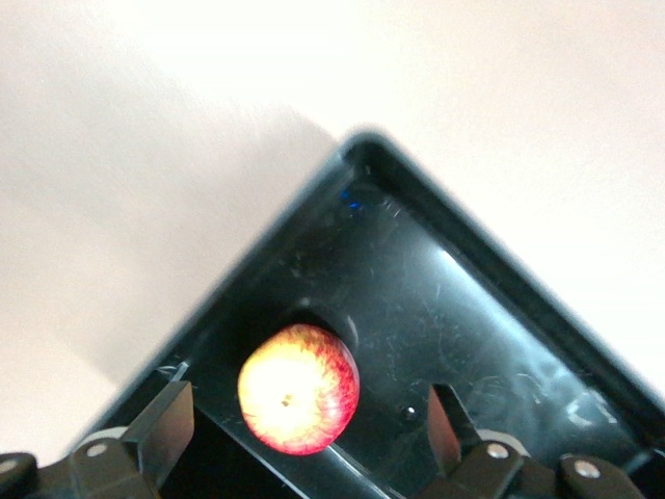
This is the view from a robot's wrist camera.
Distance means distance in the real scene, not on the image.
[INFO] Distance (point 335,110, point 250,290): 5.5 inches
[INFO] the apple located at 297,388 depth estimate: 8.8 inches
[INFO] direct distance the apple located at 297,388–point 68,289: 8.0 inches
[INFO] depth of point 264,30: 10.5 inches
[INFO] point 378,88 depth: 10.6 inches
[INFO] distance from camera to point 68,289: 11.9 inches
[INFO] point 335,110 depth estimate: 10.7 inches
